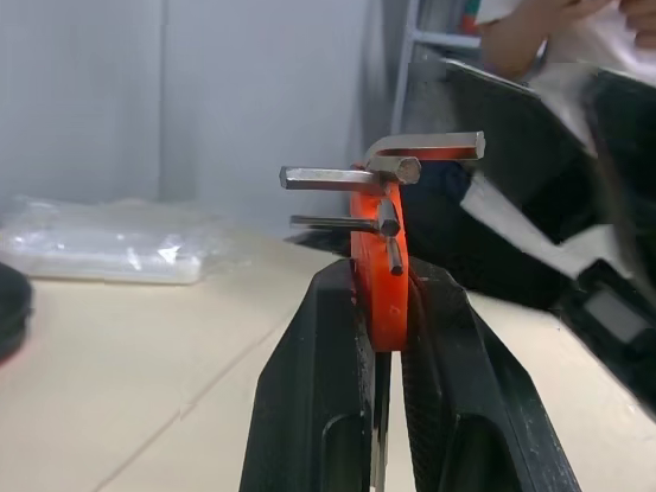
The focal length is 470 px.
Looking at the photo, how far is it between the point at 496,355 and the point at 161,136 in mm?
965

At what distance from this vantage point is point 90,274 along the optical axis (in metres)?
0.475

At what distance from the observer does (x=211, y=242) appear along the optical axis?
55.1 cm

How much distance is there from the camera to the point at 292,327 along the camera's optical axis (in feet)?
0.243

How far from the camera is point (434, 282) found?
0.081 meters

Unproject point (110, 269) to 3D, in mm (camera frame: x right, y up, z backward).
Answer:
(-222, -24, -480)

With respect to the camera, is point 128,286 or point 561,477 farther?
point 128,286

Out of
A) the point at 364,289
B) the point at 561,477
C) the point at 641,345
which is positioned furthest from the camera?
the point at 641,345

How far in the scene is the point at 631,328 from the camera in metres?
0.108

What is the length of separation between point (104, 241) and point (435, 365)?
49.4cm

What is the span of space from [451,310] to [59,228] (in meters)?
0.520

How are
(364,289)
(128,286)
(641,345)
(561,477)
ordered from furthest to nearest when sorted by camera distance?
(128,286), (641,345), (364,289), (561,477)

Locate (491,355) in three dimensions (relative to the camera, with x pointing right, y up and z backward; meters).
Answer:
(0.023, -0.016, -0.067)

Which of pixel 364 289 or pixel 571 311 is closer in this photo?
pixel 364 289

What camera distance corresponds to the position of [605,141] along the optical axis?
0.093m

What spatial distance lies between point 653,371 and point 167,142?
952 millimetres

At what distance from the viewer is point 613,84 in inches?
3.68

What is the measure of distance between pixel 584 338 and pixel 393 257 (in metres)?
0.074

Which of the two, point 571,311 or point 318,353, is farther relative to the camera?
point 571,311

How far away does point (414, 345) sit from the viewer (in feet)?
0.240

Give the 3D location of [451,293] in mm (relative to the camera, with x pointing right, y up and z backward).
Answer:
(21, -8, -78)

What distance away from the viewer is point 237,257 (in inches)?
23.83

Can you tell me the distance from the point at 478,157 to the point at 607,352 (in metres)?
0.067
